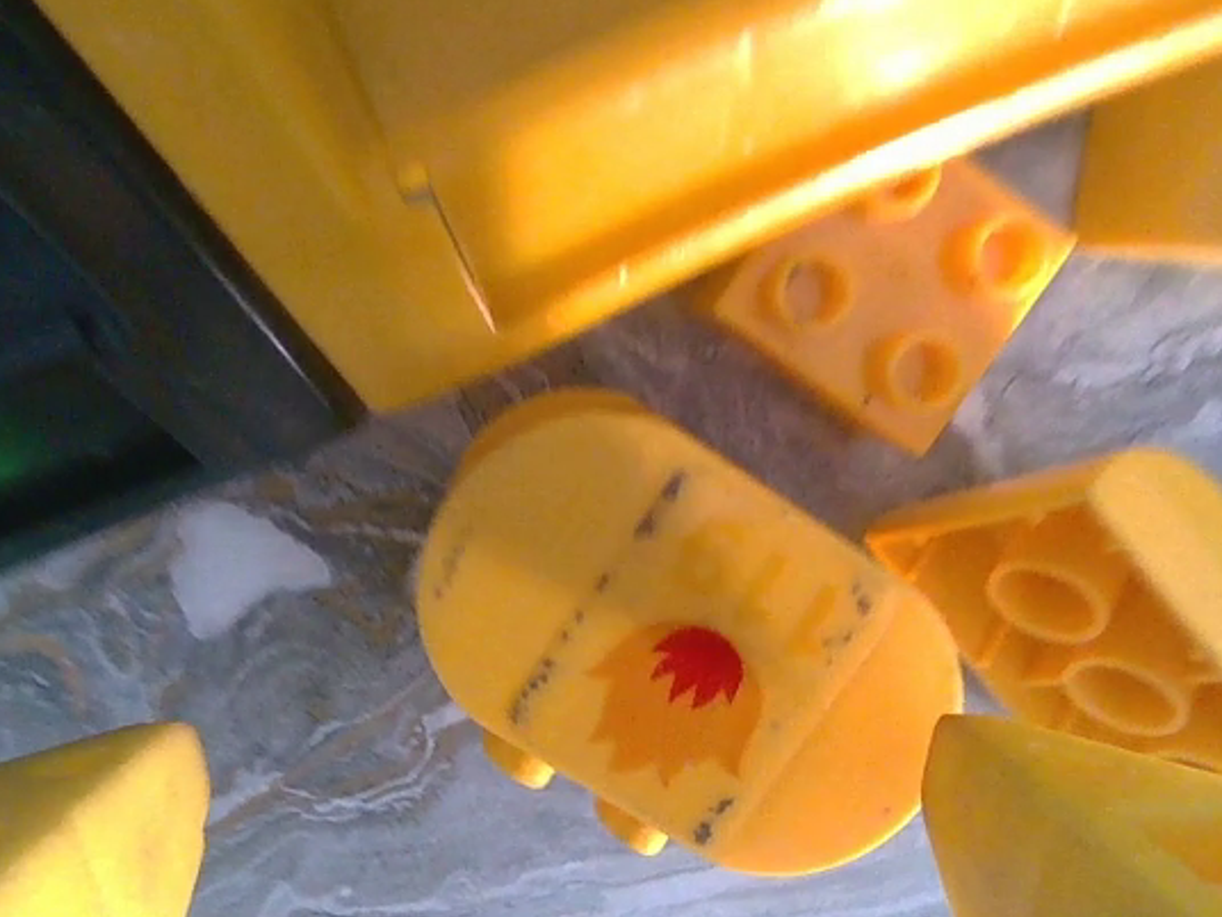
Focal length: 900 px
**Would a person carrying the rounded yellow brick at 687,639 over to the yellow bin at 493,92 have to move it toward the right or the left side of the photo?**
Left

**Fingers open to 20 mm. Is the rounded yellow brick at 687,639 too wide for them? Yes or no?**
Yes

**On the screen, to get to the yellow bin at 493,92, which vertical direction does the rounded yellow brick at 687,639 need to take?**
Up

